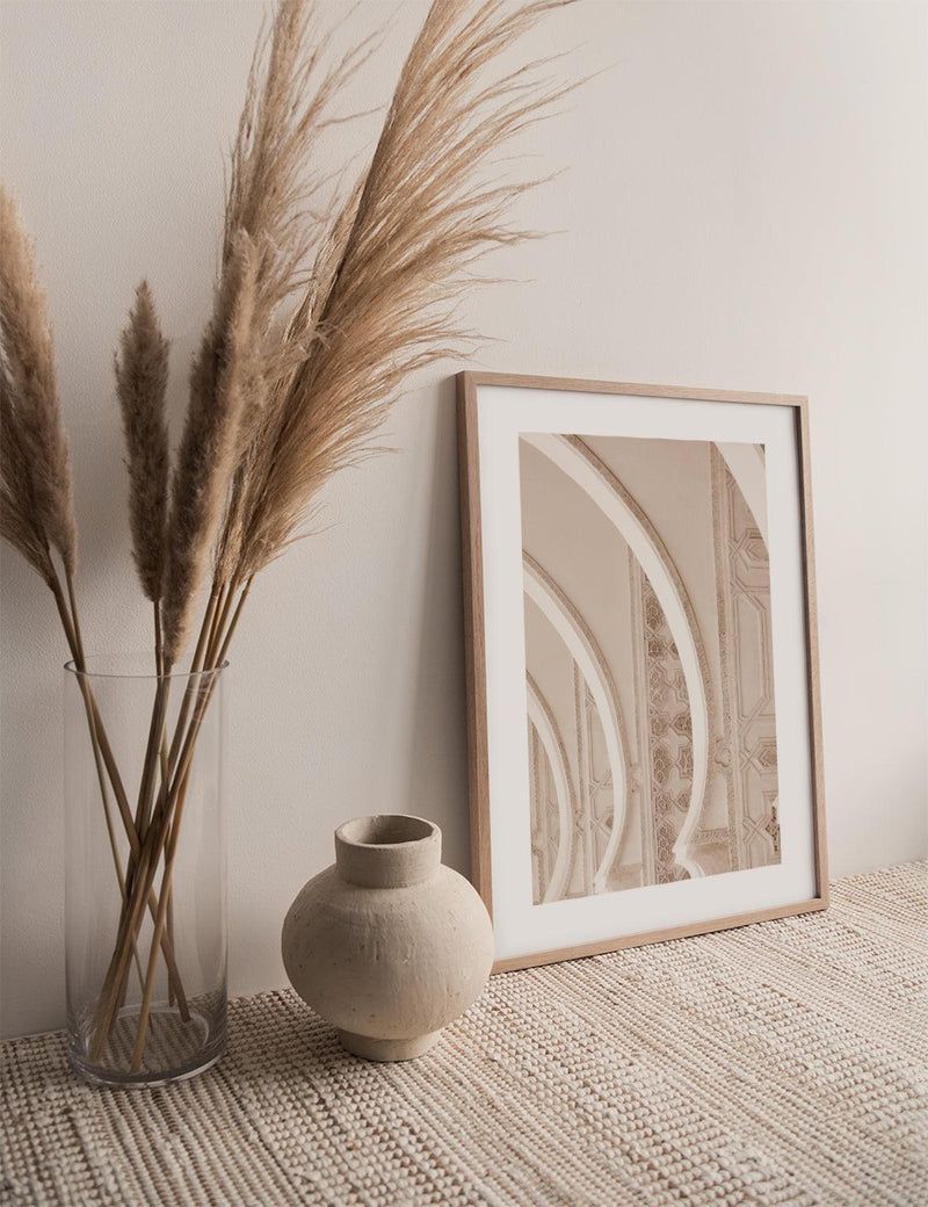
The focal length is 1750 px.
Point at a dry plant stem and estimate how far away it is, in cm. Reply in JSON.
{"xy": [178, 811], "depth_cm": 119.8}
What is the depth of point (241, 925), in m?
1.311
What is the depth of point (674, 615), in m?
1.446
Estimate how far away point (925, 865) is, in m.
1.639
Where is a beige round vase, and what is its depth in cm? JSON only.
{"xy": [388, 938], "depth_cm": 117.0}
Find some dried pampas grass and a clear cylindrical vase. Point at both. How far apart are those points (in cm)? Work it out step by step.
Dried pampas grass: pixel (209, 441), depth ≈ 113.6 cm
Clear cylindrical vase: pixel (145, 873), depth ≈ 118.8 cm
Gap across the image ≈ 29.3 cm
Depth gap = 118.8 − 113.6 = 5.2 cm
Straight-line distance = √(gap across the image² + depth gap²) = √(29.3² + 5.2²) = 29.8 cm
